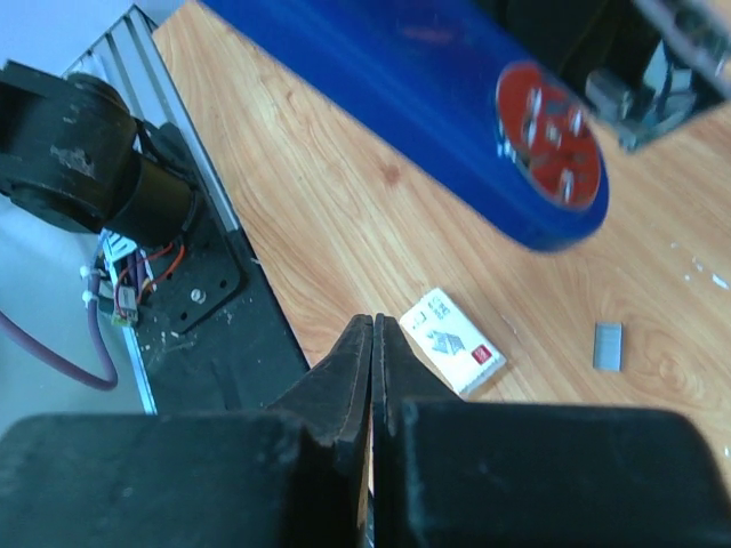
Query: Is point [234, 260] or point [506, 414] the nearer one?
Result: point [506, 414]
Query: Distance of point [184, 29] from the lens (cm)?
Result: 50.1
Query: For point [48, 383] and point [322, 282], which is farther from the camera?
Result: point [48, 383]
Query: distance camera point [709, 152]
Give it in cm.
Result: 25.2
